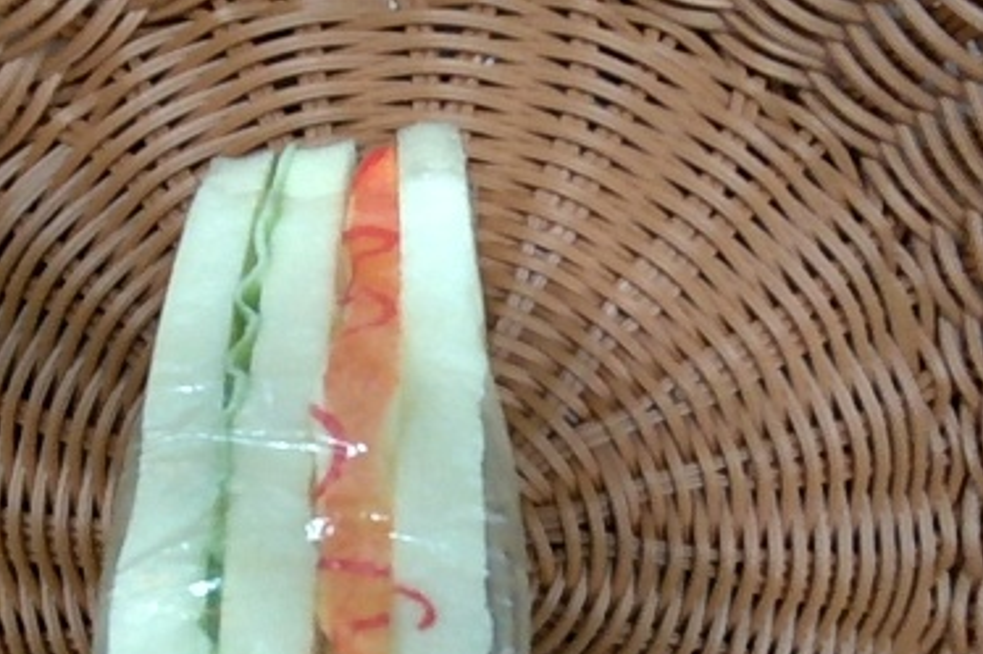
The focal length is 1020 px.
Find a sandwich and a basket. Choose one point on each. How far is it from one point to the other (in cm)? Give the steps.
Sandwich: at (308, 639), depth ≈ 12.5 cm
Basket: at (831, 350), depth ≈ 19.7 cm
Gap in the image plane ≈ 10.2 cm
Depth gap = 19.7 − 12.5 = 7.2 cm
Distance = √(gap in the image plane² + depth gap²) = √(10.2² + 7.2²) = 12.5 cm
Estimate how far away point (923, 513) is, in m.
0.203
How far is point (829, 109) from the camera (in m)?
0.187
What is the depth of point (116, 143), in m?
0.194
